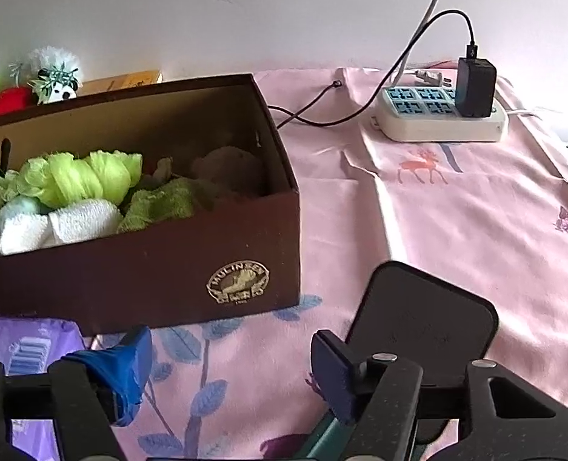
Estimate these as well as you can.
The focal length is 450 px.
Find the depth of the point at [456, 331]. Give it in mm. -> Approx. 212 mm.
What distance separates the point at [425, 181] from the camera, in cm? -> Approx. 47.2 cm.
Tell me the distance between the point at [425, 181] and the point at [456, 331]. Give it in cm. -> Approx. 28.7 cm.
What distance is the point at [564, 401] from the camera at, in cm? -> Approx. 27.3 cm.
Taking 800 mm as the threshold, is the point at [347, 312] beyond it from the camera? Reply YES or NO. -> NO.
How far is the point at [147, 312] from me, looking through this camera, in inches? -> Approx. 12.4 in.
